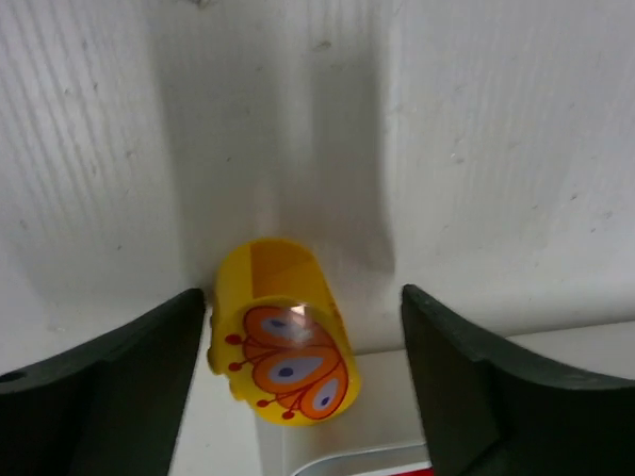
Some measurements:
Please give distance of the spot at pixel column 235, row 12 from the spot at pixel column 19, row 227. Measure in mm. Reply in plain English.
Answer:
The estimated distance from the spot at pixel column 19, row 227 to the spot at pixel column 235, row 12 is 91 millimeters.
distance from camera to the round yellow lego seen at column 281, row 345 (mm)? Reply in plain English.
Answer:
The depth of the round yellow lego seen at column 281, row 345 is 127 millimeters.
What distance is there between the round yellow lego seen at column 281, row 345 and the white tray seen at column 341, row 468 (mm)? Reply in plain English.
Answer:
The estimated distance from the white tray seen at column 341, row 468 to the round yellow lego seen at column 281, row 345 is 51 millimeters.
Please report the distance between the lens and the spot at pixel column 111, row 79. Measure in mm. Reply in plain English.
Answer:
The distance from the camera to the spot at pixel column 111, row 79 comes out to 109 millimeters.
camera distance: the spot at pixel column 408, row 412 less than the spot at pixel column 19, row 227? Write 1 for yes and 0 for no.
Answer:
0
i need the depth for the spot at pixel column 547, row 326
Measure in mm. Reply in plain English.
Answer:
Measured from the camera, the spot at pixel column 547, row 326 is 191 millimeters away.
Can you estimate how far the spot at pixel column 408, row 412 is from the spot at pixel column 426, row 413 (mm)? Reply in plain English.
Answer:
The actual distance between the spot at pixel column 426, row 413 and the spot at pixel column 408, row 412 is close to 42 millimeters.
